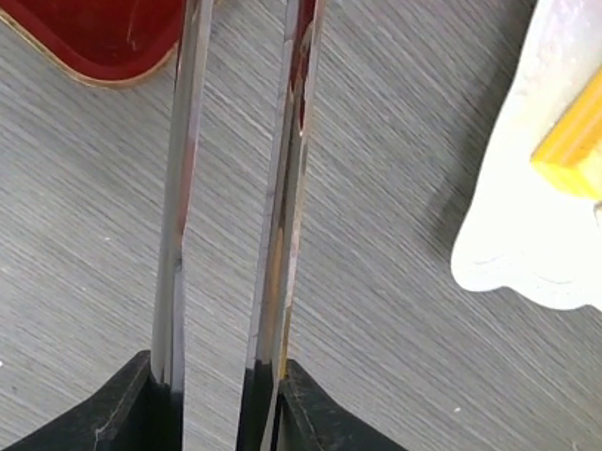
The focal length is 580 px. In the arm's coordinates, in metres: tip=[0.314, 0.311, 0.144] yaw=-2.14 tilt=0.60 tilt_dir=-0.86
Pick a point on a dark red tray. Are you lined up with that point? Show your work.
Dark red tray: pixel (99, 8)
Spot straight below the gripper: (167, 259)
Gap right in the image ≈ -0.025 m
Gap up in the image ≈ 0.104 m
Image right, in the arm's axes = (cos(yaw), sin(yaw)) = (cos(-2.14), sin(-2.14)) = (-0.539, -0.842)
Image up, in the arm's axes = (-sin(yaw), cos(yaw)) = (0.842, -0.539)
Move = gap right × image right + gap up × image up = -0.025 × (-0.539, -0.842) + 0.104 × (0.842, -0.539) = (0.101, -0.035) m
New position = tip + move = (0.314, 0.311) + (0.101, -0.035) = (0.415, 0.276) m
Distance to move = √(0.101² + (-0.035)²) = 0.107 m
Lined up (within 0.02 m)? 0.107 ≥ 0.02, so no
